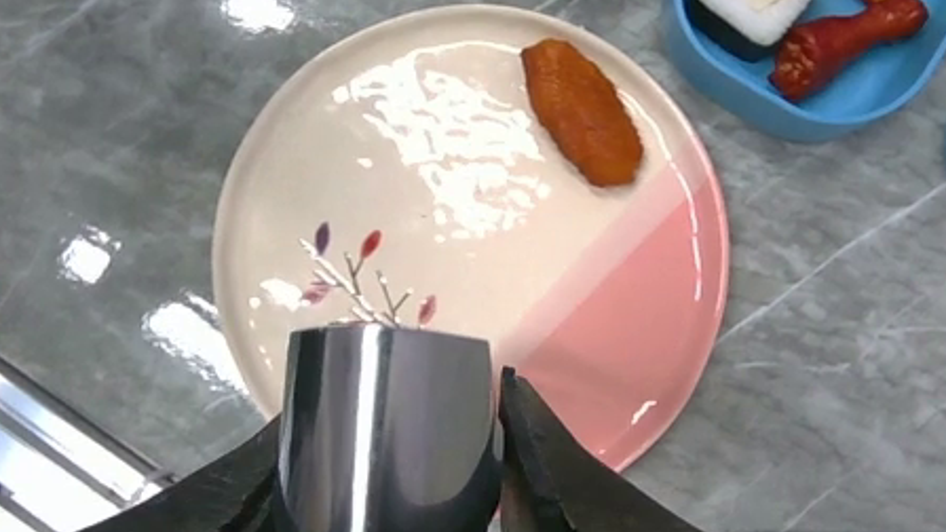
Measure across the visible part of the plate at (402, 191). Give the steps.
Real size ≈ 20.6 cm
Edge pixels: (225, 186), (726, 263)
Apparent size = √((726 − 225)² + (263 − 186)²) = 507 px
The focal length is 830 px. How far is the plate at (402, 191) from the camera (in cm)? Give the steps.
Distance = focal length × real size ÷ apparent size = 830 × 20.6 ÷ 507 = 33.7 cm
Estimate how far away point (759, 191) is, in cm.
34.4
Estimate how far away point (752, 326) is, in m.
0.342
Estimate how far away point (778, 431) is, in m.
0.339
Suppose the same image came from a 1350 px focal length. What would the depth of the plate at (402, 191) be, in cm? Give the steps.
Distance = focal length × real size ÷ apparent size = 1350 × 20.6 ÷ 507 = 54.9 cm
